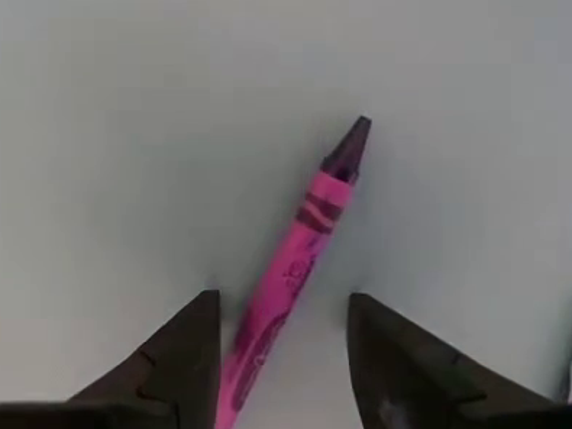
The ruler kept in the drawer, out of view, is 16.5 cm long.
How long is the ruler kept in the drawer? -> The ruler in the drawer is 16.5 cm long.
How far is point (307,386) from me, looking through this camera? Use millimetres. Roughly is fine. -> Point (307,386) sits about 120 millimetres away.
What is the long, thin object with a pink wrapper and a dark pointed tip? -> It is a crayon.
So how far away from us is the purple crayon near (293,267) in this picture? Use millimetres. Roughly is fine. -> 101 millimetres, roughly.
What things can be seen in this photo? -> a crayon, two dark gripper fingers, a plain surface
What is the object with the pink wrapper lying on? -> a plain pale grey surface
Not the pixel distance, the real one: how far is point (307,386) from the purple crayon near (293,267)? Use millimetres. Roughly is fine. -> I get 38 millimetres.
